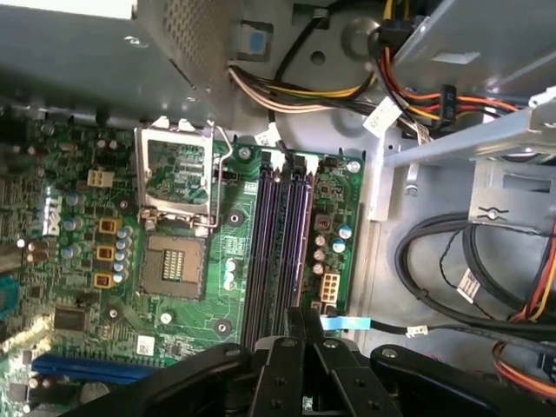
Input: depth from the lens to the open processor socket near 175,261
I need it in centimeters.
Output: ~23.0 cm.
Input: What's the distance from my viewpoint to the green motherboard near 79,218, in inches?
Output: ~9.0 in.
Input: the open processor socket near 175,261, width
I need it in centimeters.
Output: ~4.1 cm.
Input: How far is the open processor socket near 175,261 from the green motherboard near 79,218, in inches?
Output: ~2.8 in.
